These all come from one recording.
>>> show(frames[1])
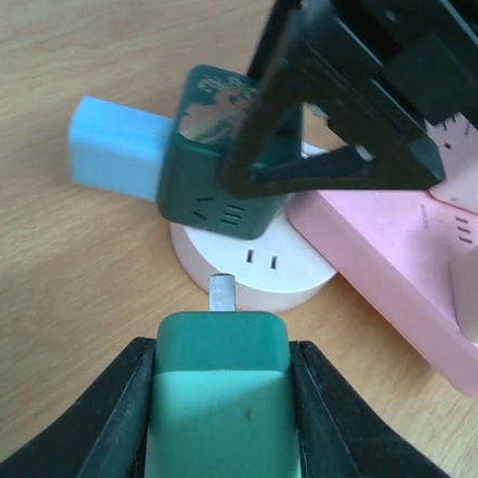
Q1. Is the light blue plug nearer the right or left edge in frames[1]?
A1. left

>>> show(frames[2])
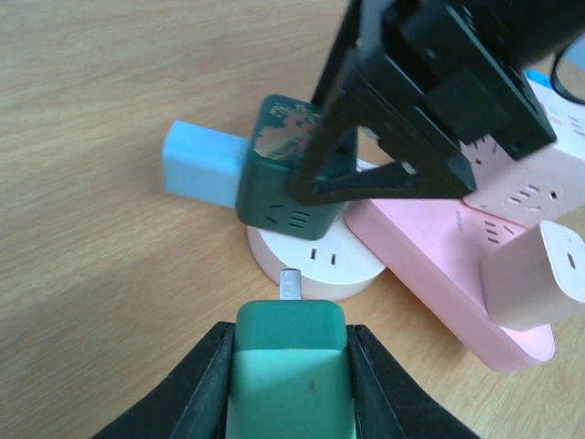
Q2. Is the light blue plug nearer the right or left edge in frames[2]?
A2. left

